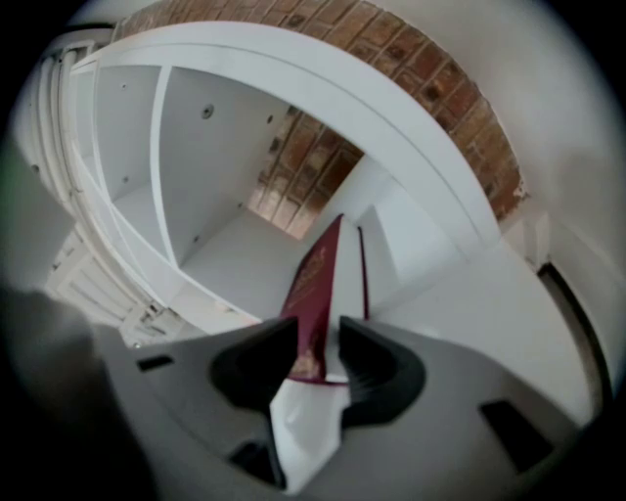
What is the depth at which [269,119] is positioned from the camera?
0.603 ft

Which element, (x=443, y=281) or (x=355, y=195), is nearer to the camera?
(x=443, y=281)

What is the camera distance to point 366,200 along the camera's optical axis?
29.0cm

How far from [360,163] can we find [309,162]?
0.489ft

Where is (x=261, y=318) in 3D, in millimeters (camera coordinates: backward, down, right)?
(-217, 119, -87)

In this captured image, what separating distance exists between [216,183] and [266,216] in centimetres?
29.7

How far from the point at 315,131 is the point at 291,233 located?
1.024ft

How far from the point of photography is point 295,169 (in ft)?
1.189

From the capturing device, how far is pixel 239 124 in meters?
0.137

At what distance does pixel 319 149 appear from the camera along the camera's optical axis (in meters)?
0.319

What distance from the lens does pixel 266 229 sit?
13.62 inches

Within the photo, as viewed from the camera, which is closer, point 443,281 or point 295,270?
point 443,281

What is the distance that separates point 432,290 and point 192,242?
0.306m

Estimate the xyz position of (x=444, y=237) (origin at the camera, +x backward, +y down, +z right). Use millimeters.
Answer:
(-103, -7, 112)

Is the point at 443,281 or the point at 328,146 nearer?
the point at 443,281

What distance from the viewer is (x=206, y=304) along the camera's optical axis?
2.419ft

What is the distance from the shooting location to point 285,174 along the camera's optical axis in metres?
0.375
